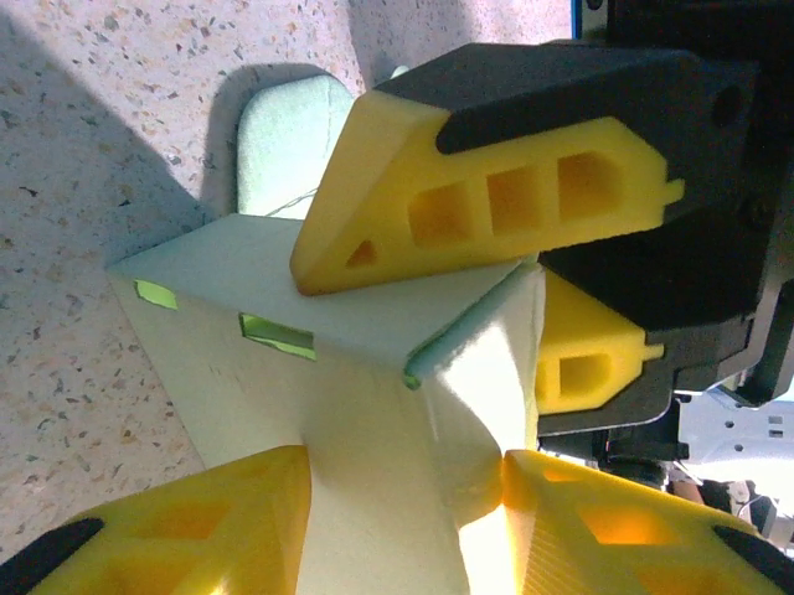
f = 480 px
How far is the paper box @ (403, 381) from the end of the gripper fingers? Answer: The fingertips are 3.6 cm from the paper box @ (403, 381).
